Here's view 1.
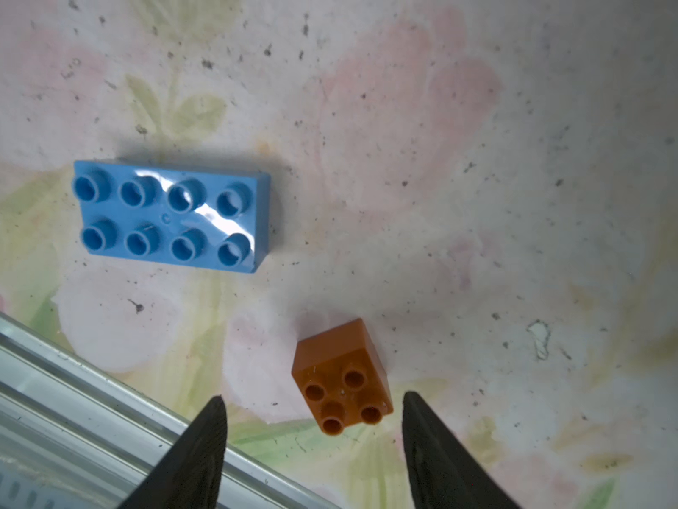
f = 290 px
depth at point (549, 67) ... 9.9 centimetres
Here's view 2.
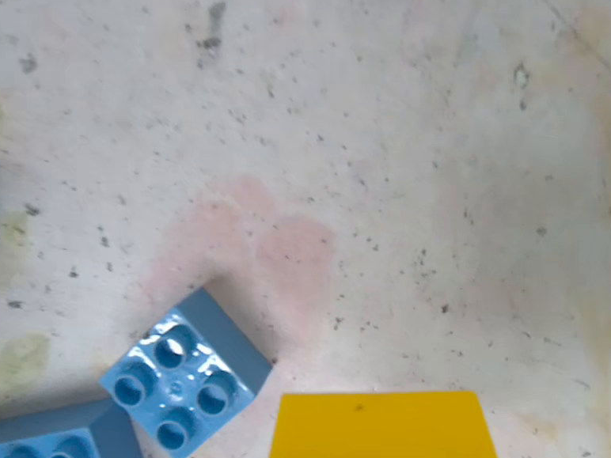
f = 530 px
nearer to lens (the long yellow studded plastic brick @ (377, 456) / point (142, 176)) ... The long yellow studded plastic brick @ (377, 456)
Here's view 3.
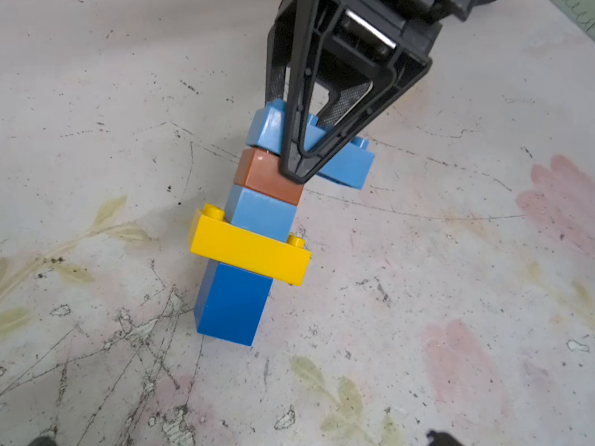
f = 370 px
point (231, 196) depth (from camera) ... 20.2 centimetres
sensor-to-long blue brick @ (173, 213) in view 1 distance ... 9.2 centimetres
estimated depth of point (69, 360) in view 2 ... 17.6 centimetres
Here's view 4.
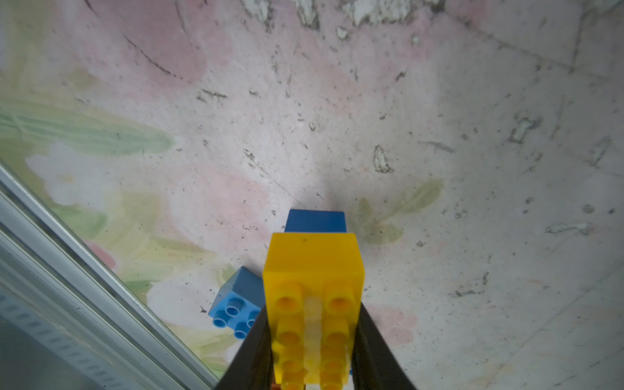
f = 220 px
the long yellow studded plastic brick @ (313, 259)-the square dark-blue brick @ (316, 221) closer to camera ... The long yellow studded plastic brick
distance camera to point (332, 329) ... 7.6 centimetres
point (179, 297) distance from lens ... 17.0 centimetres
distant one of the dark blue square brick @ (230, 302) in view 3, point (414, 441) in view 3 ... Point (414, 441) in view 3
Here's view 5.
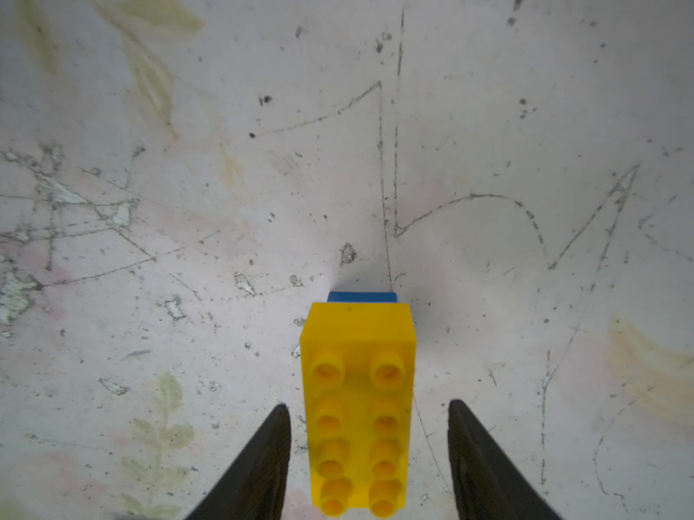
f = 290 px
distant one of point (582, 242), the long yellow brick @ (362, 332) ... Point (582, 242)
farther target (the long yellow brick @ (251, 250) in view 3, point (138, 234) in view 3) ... Point (138, 234) in view 3
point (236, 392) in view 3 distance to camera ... 21.3 centimetres
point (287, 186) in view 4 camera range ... 12.0 centimetres
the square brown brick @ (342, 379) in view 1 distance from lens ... 10.8 centimetres
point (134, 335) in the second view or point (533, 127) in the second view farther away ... Point (134, 335) in the second view
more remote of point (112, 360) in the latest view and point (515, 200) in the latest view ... Point (112, 360) in the latest view
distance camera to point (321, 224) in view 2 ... 15.4 centimetres
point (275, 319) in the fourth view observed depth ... 7.6 centimetres
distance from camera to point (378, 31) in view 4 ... 8.7 centimetres
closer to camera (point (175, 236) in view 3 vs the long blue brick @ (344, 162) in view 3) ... The long blue brick @ (344, 162) in view 3
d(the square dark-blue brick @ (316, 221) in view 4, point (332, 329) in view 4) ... 5.3 centimetres
